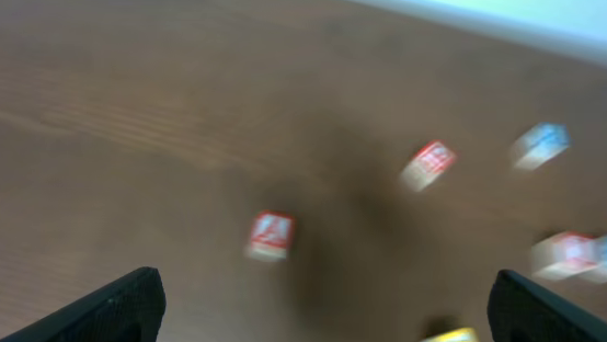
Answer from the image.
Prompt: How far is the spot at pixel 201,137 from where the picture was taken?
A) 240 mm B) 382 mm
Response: B)

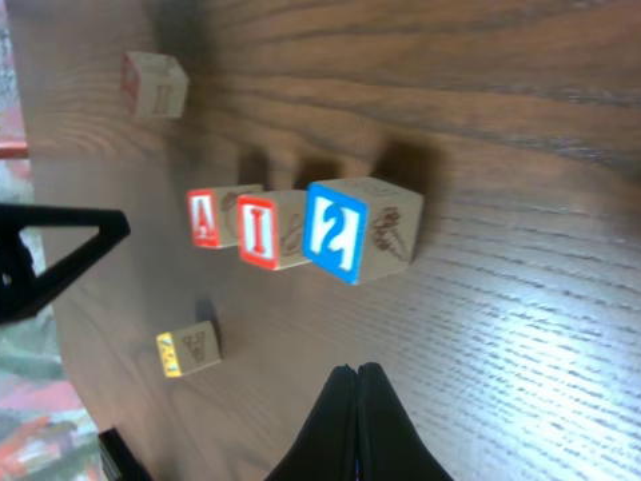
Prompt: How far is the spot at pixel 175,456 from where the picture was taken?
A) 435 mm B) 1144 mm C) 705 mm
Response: A)

